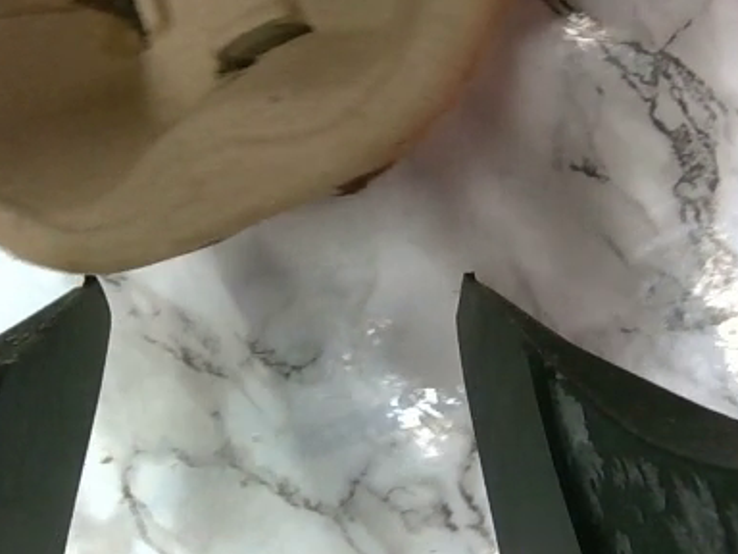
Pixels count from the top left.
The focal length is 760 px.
(1) Who's farther from the camera here, pixel <412, 393> or pixel <642, 29>?
1: pixel <412, 393>
2: pixel <642, 29>
Solution: 1
(2) Is pixel <521, 401> farther from the camera than pixel <206, 512>, or is it the other way around?
1: pixel <206, 512>
2: pixel <521, 401>
Solution: 1
(3) In this picture, how far from the camera is pixel <640, 479>?
1: 27 mm
2: 74 mm
3: 45 mm
Solution: 2
(4) I'm trying to figure out if pixel <62, 214> or pixel <141, 272> is closer to the camera. Which?
1: pixel <141, 272>
2: pixel <62, 214>
Solution: 2
(5) Straight-line distance, pixel <640, 479> to pixel <62, 214>?
1: 92 mm
2: 131 mm
3: 187 mm
Solution: 1
(6) Judging from the image, how far is pixel <412, 393> from pixel <141, 272>?
1: 7 mm
2: 15 mm
3: 74 mm
4: 34 mm
Solution: 3
